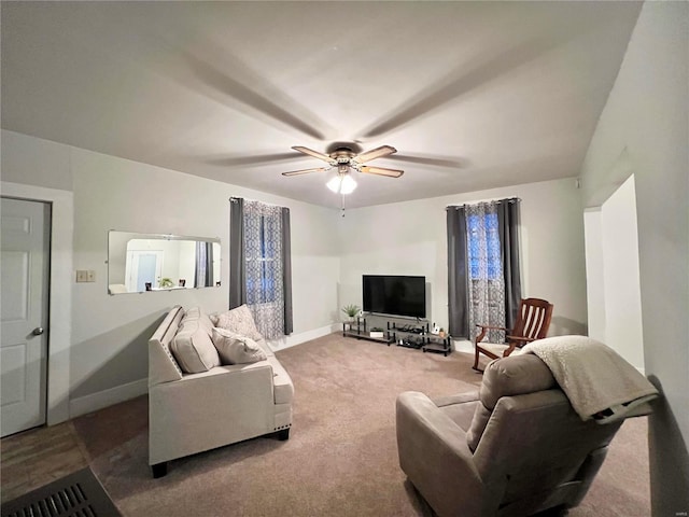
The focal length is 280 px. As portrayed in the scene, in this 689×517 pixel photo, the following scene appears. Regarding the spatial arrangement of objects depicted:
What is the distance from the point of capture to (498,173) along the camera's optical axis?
350cm

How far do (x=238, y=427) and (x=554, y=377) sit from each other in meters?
2.06

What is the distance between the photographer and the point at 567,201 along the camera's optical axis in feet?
12.3

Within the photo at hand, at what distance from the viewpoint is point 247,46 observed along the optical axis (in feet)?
4.71

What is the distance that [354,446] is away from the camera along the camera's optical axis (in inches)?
84.7

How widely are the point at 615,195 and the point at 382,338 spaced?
374cm

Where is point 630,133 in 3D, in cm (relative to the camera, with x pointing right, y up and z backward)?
(158, 69, -152)

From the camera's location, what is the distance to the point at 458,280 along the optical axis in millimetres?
4398

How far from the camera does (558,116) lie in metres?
2.14

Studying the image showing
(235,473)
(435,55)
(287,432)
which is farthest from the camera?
(287,432)

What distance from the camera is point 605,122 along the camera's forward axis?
2031mm

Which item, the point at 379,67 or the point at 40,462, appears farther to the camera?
the point at 40,462

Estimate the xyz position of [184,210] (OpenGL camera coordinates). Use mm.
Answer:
(-2014, 604, -3473)

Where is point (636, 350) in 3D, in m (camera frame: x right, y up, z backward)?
(3.48, -1.10, -3.29)

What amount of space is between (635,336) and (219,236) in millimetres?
5377

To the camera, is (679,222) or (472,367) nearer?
(679,222)

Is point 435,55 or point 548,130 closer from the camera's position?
point 435,55

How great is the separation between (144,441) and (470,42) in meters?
3.55

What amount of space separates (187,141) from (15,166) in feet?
4.65

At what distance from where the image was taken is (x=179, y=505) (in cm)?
163

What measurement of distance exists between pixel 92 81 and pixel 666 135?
116 inches

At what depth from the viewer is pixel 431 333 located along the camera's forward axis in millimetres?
4652

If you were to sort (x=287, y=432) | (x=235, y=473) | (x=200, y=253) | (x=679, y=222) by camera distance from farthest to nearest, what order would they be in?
(x=200, y=253), (x=287, y=432), (x=235, y=473), (x=679, y=222)
